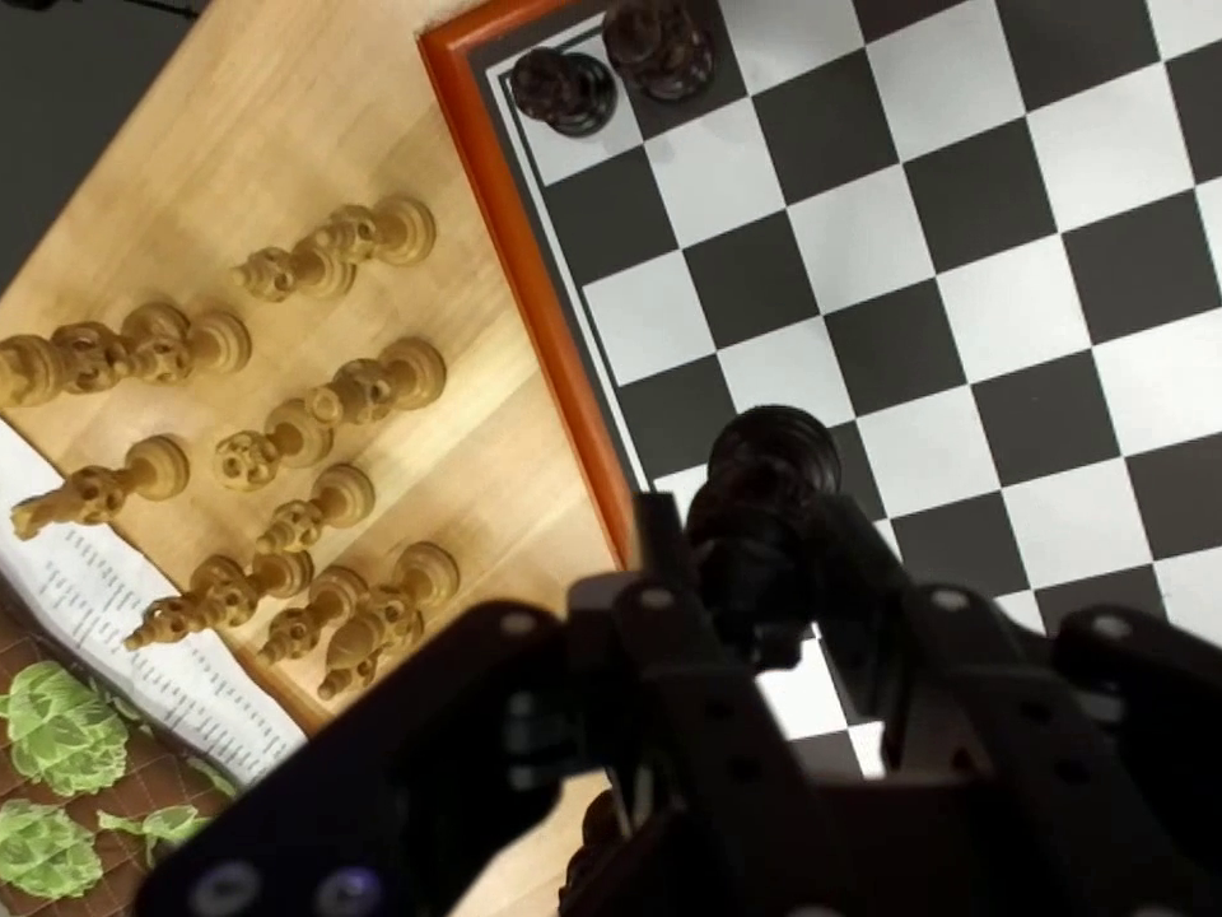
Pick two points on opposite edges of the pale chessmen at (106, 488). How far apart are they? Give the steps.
Actual size ≈ 8.4 cm
Edge pixels: (13, 527), (185, 457)
Size in pixels = √((185 - 13)² + (527 - 457)²) = 186 px
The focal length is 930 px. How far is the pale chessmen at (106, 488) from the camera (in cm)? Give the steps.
Distance from the camera = focal length · actual size / size in pixels = 930 · 8.4 / 186 = 42.0 cm
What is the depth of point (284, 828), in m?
0.09
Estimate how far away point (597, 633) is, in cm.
12.4
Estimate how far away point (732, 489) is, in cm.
18.6
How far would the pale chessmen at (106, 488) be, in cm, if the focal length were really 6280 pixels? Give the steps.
Distance from the camera = focal length · actual size / size in pixels = 6280 · 8.4 / 186 = 283.6 cm
